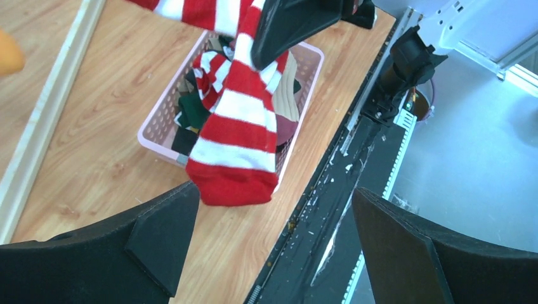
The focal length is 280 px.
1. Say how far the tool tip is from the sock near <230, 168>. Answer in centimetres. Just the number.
3.0
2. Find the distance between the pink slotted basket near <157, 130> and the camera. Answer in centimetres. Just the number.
41.6
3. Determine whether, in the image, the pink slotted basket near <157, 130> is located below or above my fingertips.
above
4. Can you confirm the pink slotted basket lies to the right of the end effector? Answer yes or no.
no
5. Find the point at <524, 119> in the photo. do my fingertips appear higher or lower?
lower
